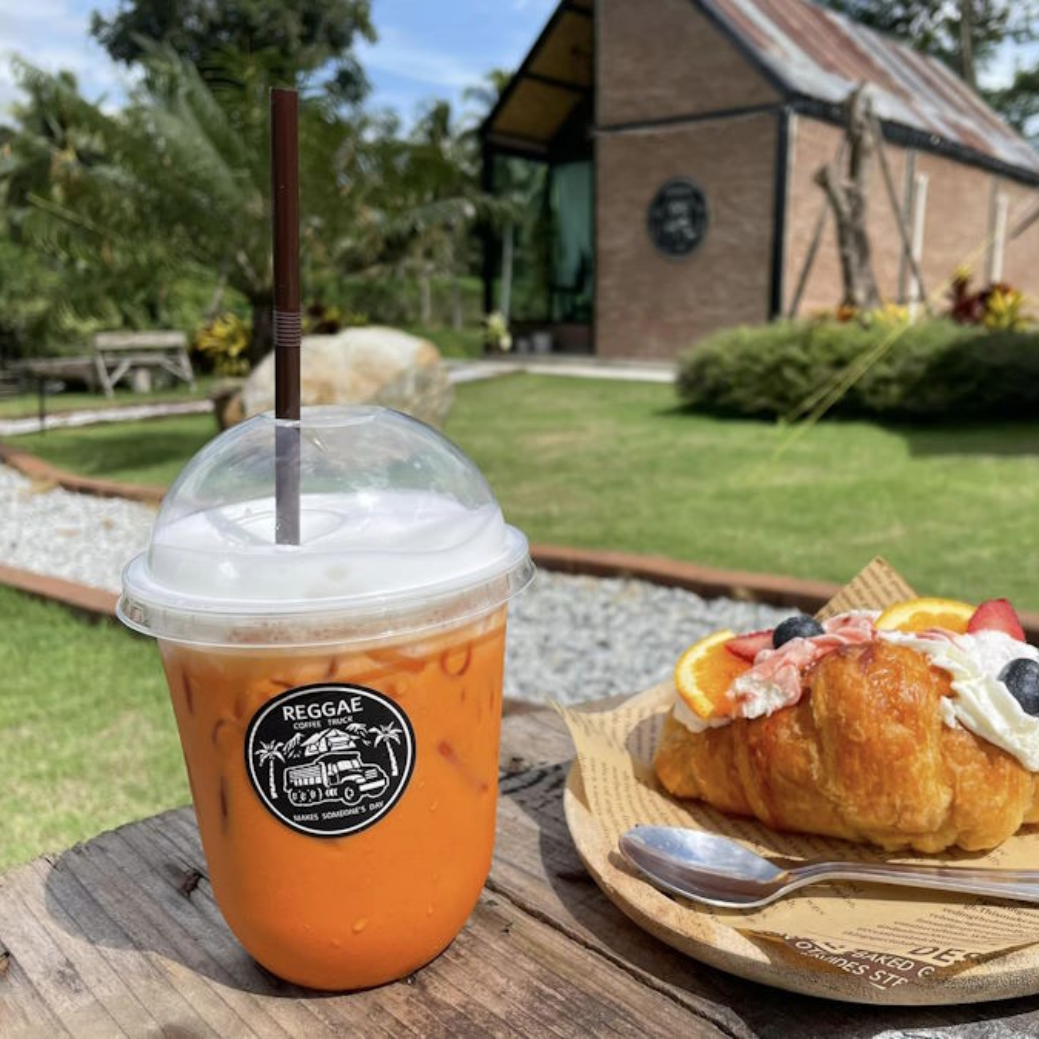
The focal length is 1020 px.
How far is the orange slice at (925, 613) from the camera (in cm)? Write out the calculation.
Edges: (879, 614), (972, 615)
True span: about 3.5 cm
Span in the image = sqrt((972 - 879)^2 + (615 - 614)^2) = 93 px
Distance from the camera = focal length * true span / span in the image = 1020 * 3.5 / 93 = 38.4 cm
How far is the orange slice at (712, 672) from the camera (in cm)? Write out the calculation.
Edges: (714, 632), (714, 724)
True span: about 3.3 cm
Span in the image = 724 - 632 = 92 px
Distance from the camera = focal length * true span / span in the image = 1020 * 3.3 / 92 = 36.6 cm
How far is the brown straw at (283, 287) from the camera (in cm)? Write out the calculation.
Edges: (283, 88), (288, 544)
True span: about 11.0 cm
Span in the image = sqrt((288 - 283)^2 + (544 - 88)^2) = 456 px
Distance from the camera = focal length * true span / span in the image = 1020 * 11.0 / 456 = 24.6 cm
